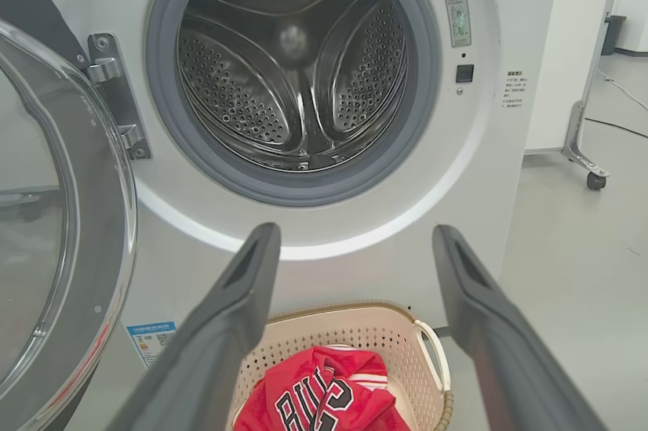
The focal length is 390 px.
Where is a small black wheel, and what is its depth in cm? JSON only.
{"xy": [595, 180], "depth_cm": 108.6}
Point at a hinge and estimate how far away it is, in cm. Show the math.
Position in the image: (107, 72)
Edges: (95, 34), (134, 159)
Size in pixels = sqrt((134 - 95)^2 + (159 - 34)^2) = 131 px
True size: about 12.8 cm
Distance = focal length * true size / size in pixels = 390 * 12.8 / 131 = 38.1 cm
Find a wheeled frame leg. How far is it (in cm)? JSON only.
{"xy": [570, 150], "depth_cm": 118.1}
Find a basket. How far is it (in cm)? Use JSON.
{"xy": [375, 325], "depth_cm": 54.8}
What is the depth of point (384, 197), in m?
0.51
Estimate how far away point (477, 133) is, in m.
0.47
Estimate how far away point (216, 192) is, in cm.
46.6
